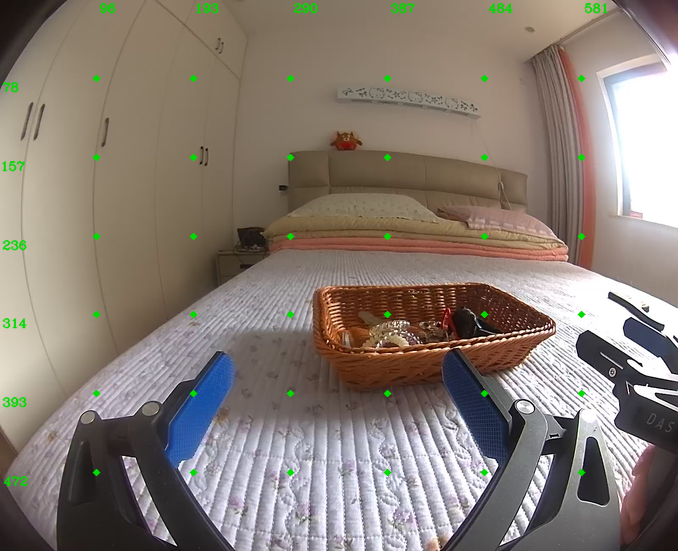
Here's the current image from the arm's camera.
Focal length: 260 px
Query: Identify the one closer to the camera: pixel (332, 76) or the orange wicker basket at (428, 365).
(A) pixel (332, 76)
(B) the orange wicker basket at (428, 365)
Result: (B)
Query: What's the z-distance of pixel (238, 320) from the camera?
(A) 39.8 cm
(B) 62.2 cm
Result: (A)
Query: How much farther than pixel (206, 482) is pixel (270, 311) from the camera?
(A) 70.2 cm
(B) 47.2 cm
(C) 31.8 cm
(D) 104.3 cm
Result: (C)
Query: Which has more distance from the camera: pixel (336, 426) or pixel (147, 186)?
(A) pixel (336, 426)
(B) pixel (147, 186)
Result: (B)
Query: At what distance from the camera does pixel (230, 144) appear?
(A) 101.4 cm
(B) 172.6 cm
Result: (B)
